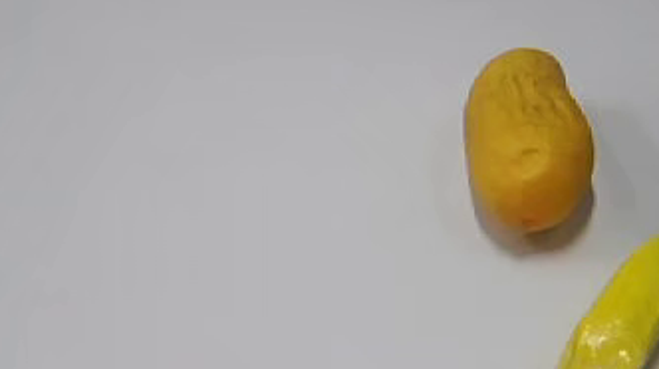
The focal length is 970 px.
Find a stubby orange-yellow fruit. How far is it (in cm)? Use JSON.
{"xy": [530, 151], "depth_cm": 45.2}
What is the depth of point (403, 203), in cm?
50.2
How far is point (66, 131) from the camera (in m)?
0.546
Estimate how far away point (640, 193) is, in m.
0.502
